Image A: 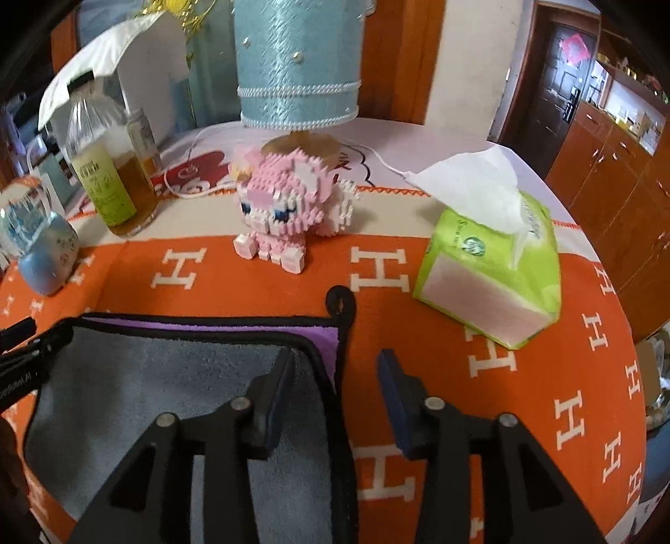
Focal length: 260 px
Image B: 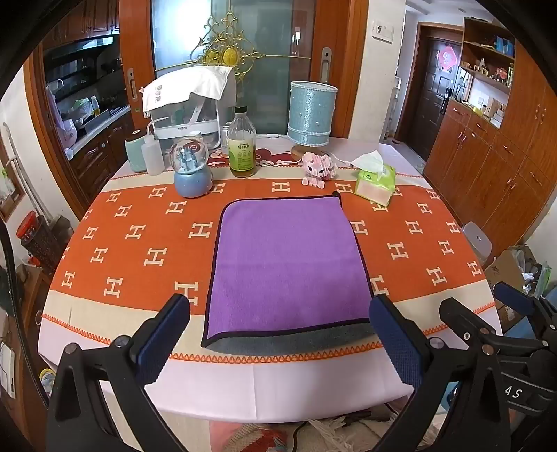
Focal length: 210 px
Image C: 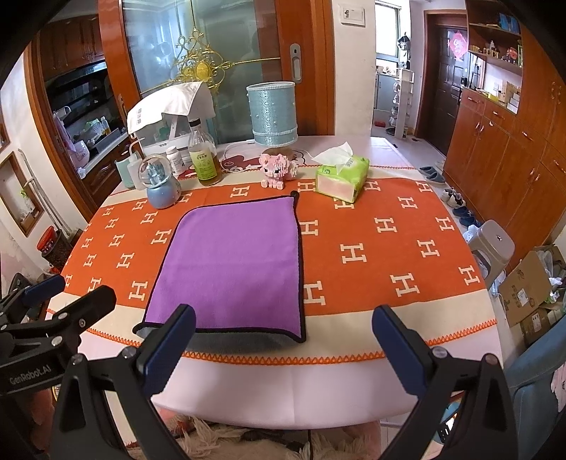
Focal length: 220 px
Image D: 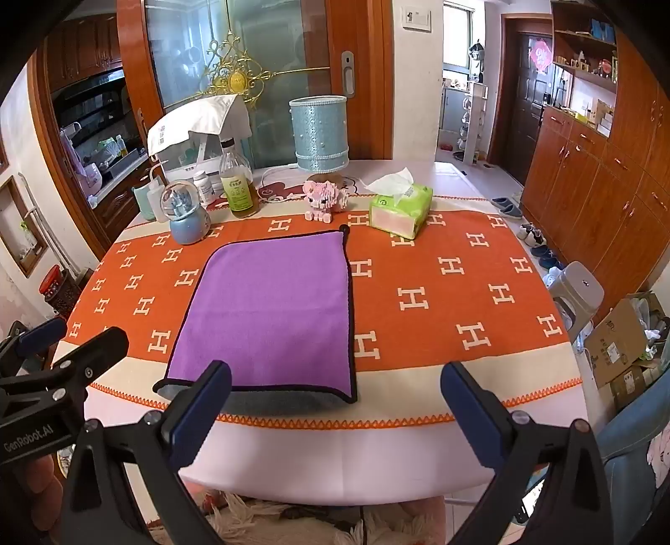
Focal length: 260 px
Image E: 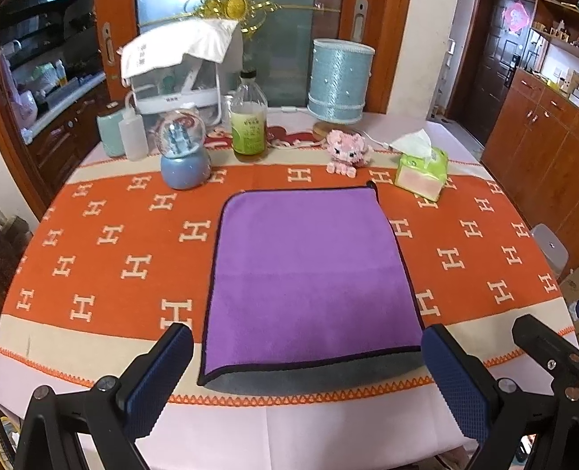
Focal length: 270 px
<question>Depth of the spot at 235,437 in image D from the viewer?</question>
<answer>roughly 27.0 cm</answer>
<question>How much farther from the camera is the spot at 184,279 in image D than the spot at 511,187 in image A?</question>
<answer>29.6 cm</answer>
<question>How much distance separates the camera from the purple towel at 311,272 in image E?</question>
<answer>roughly 38.1 cm</answer>
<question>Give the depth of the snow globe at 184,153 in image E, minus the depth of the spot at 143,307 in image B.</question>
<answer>14.1 cm</answer>
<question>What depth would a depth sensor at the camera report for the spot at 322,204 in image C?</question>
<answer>roughly 49.0 cm</answer>
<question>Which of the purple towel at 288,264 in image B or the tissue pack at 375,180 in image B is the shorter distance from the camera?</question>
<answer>the purple towel</answer>
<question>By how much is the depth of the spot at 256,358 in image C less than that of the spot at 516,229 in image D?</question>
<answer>134.8 cm</answer>
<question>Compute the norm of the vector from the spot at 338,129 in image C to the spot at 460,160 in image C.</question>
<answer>roughly 163.0 cm</answer>
